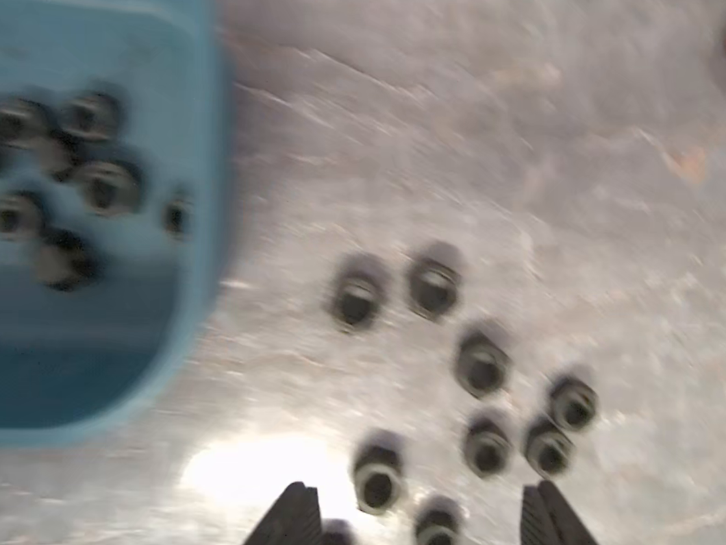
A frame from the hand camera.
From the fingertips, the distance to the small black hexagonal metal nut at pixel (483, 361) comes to 12 cm.
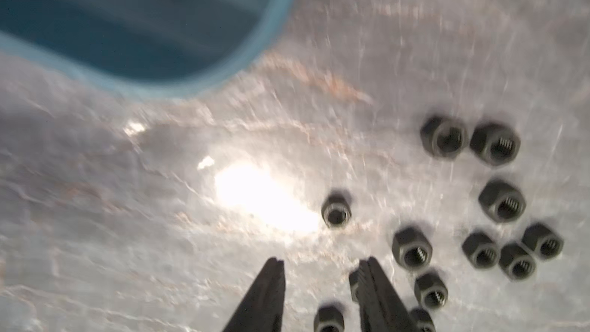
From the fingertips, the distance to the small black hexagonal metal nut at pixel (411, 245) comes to 10 cm.
